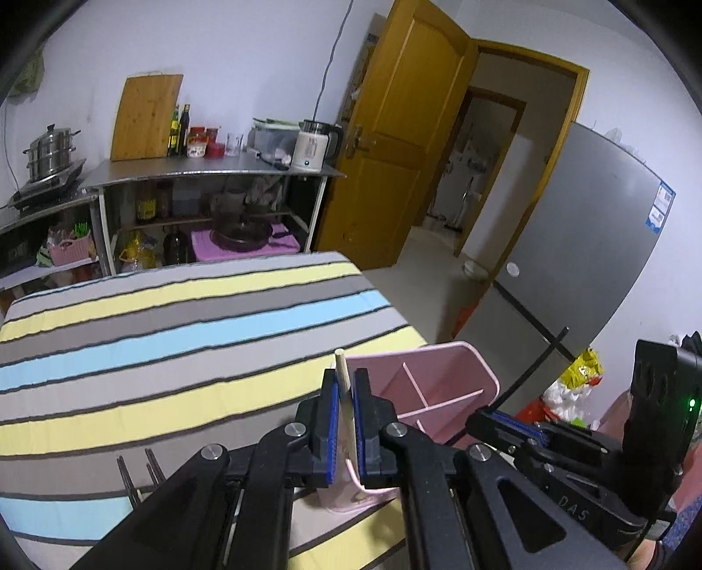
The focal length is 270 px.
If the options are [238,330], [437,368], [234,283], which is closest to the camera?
[437,368]

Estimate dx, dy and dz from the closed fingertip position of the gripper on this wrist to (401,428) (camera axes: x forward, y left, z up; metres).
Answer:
(-0.050, -0.018, -0.005)

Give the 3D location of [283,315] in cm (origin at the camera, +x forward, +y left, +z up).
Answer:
(40.9, 9.9, -1.3)

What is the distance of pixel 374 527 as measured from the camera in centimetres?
20.4

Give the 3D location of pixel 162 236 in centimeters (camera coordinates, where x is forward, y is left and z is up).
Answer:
(118.7, 101.7, 38.6)

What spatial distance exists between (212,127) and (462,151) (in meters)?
3.17

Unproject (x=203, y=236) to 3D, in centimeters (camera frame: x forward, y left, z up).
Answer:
(120.2, 73.6, 35.9)

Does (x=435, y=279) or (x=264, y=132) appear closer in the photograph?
(x=264, y=132)

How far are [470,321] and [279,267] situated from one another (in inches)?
37.18

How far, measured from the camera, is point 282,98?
1.13 metres

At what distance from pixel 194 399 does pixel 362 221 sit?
155.9 cm

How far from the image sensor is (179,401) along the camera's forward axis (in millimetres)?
248

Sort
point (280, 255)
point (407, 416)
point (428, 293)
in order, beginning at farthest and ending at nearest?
point (428, 293) > point (280, 255) > point (407, 416)

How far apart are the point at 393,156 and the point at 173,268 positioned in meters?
1.43

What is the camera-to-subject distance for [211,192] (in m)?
1.21

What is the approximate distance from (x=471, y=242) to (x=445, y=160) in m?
1.14

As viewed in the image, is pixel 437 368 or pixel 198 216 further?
pixel 198 216

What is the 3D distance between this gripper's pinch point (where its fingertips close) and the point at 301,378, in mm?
216

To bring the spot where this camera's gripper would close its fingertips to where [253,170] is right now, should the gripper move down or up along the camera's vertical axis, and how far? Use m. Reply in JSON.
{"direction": "up", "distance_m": 0.588}

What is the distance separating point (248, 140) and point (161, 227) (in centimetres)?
66.8

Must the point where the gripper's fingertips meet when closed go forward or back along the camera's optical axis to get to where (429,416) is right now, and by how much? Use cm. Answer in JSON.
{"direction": "forward", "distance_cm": 7.7}

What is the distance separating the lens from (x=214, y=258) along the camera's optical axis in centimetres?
109.6

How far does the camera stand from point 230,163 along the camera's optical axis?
97.7 centimetres

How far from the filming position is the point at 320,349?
0.38 m

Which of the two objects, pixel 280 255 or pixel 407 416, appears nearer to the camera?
pixel 407 416

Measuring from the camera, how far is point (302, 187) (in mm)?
1441

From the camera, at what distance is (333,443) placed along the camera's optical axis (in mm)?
78
